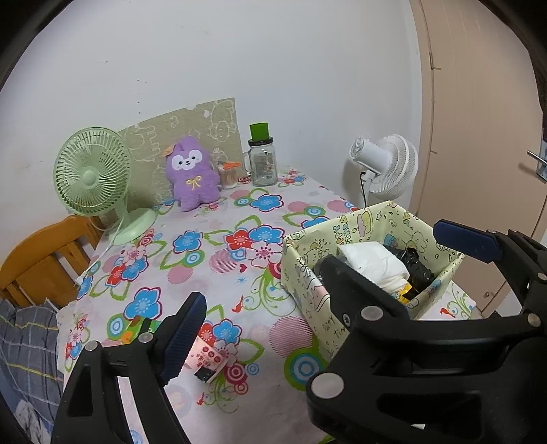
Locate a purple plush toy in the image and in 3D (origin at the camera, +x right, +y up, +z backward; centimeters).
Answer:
[193, 174], at (-22.4, 17.5, -52.4)

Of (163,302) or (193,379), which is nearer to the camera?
(193,379)

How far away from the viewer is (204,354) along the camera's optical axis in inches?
8.84

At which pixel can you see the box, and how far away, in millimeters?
(301, 263), 212 millimeters

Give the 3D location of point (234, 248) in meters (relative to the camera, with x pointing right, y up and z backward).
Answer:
(-0.080, -0.018, -0.399)

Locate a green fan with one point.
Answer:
(91,174)

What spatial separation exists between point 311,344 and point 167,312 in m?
0.23

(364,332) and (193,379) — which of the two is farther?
(193,379)

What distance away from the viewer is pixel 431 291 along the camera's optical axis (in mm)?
159

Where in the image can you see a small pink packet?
(210,364)

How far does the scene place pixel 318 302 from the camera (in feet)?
0.62

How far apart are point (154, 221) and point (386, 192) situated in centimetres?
80.3

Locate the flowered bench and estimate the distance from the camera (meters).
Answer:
(212, 246), 0.413 meters

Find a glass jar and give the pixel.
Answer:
(262,164)

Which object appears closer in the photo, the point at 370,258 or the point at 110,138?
the point at 370,258

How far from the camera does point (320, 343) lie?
0.770 ft

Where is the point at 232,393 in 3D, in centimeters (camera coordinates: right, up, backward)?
(-4.9, -17.9, -19.1)

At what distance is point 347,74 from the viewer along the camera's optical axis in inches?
24.60

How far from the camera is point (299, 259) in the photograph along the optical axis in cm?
21.7

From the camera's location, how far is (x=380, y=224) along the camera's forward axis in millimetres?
306

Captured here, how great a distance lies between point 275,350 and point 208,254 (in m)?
0.23

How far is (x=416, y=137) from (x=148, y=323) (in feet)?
4.73

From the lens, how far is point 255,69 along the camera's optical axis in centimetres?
51.7
